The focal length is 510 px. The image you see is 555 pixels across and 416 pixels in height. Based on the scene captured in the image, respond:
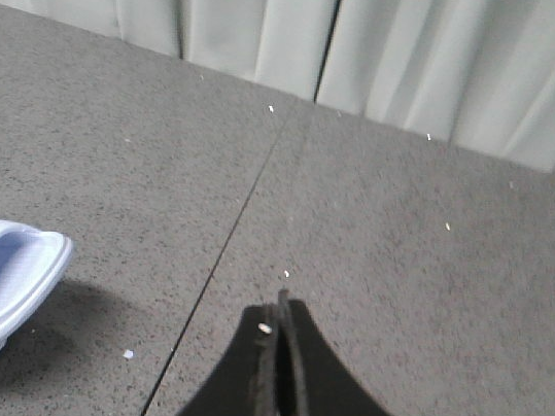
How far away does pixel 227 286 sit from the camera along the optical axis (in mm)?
458

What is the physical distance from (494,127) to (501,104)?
1.28 inches

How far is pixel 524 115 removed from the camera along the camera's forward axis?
2.119 ft

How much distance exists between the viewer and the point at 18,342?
0.387 metres

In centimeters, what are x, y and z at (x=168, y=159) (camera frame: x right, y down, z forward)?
(-12.3, -5.5, 56.9)

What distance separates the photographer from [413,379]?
1.400 ft

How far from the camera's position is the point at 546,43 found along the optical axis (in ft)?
1.932

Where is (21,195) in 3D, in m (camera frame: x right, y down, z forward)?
(-0.250, -0.013, 0.492)

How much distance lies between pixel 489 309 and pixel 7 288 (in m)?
0.417

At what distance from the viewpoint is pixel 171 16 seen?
0.688 m

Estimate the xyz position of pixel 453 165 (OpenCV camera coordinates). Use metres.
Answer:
(0.227, -0.055, 0.661)

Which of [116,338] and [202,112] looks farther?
[202,112]

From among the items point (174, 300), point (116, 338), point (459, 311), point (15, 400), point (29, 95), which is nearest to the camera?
point (15, 400)

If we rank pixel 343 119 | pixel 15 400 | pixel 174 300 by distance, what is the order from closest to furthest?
pixel 15 400, pixel 174 300, pixel 343 119

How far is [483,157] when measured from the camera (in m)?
0.687

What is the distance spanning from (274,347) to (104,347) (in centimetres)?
34.1

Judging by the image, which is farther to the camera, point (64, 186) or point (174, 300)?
point (64, 186)

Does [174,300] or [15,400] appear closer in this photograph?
[15,400]

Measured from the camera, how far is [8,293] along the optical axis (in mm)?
318

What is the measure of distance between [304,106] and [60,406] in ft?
1.570

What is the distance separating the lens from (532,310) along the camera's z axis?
506 millimetres

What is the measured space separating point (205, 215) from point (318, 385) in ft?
1.460

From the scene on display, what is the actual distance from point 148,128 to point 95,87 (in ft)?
0.346
